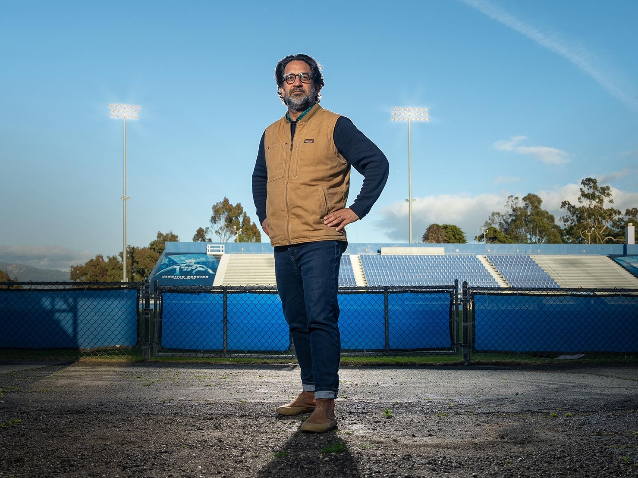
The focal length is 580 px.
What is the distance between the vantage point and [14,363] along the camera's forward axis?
6912mm

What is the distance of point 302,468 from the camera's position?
205cm

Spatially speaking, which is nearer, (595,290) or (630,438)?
(630,438)

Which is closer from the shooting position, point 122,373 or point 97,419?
point 97,419

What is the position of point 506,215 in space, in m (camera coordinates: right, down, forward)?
(22.34, -2.83, 68.90)

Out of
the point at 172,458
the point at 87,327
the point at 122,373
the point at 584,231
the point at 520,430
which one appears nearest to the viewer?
the point at 172,458

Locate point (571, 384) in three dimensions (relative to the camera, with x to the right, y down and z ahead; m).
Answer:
(2.13, 1.22, 4.86)

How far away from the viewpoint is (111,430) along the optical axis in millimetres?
2662

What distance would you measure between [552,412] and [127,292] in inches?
277

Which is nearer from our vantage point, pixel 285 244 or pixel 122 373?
pixel 285 244

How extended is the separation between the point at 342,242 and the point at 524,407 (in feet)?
4.94

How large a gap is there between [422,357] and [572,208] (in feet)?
193

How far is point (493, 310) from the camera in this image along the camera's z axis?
9.19m

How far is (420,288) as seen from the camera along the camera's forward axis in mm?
8400

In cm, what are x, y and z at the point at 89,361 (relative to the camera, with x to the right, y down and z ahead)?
(-286, 153, 725)

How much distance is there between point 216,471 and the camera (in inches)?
79.7

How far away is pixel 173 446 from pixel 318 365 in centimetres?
78

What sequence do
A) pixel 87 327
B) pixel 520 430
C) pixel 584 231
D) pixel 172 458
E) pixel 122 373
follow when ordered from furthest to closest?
pixel 584 231 > pixel 87 327 > pixel 122 373 > pixel 520 430 > pixel 172 458

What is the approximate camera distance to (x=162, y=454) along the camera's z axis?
7.38 ft

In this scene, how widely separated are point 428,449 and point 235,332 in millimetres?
6757

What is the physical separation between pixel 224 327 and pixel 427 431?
562 centimetres

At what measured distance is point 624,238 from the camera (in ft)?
192

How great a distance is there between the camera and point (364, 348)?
8.98 m
